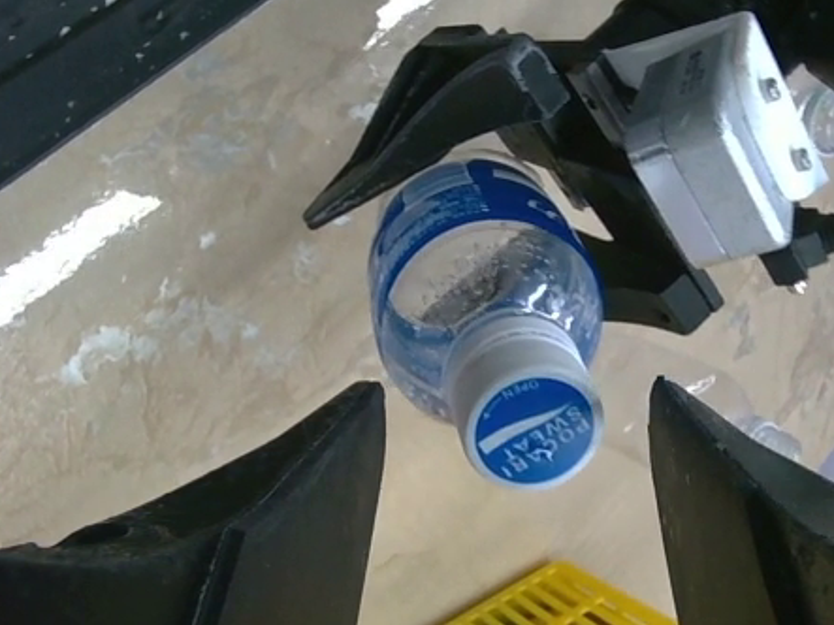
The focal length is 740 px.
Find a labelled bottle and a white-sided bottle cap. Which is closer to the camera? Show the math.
Labelled bottle: pixel (488, 292), depth: about 17.8 cm
White-sided bottle cap: pixel (526, 405), depth: about 14.5 cm
Compare the depths: 14.5 < 17.8
Closer to the camera: white-sided bottle cap
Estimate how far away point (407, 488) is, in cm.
48.2
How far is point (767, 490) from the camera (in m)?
0.091
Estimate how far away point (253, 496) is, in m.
0.088
